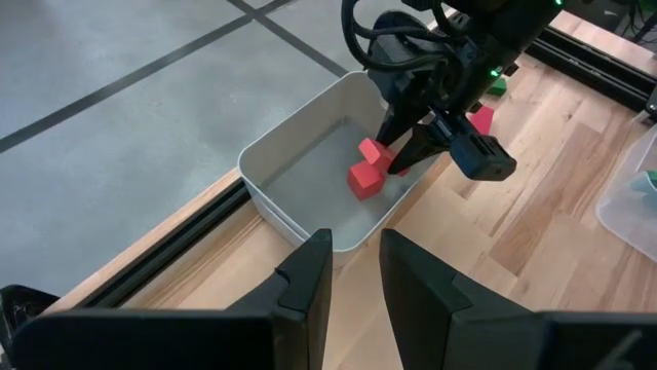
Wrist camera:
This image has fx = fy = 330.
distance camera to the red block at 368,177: 36.2 cm
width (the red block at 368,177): 3.7 cm
